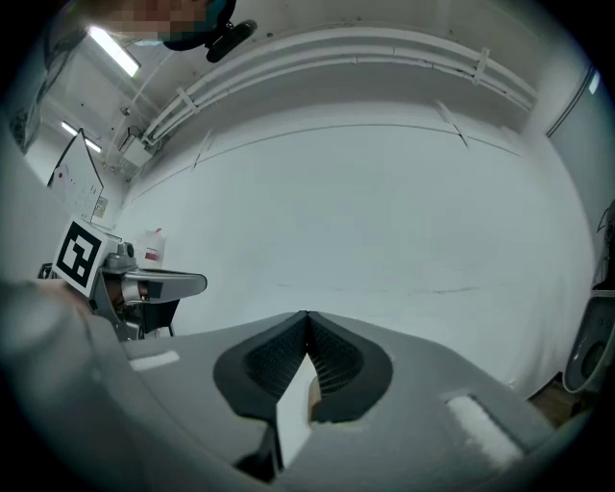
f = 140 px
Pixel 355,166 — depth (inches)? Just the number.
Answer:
28.7
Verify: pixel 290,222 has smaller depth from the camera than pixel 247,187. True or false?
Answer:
True
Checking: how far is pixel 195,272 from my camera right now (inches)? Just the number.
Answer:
32.8
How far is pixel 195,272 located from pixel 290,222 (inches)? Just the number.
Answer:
29.3
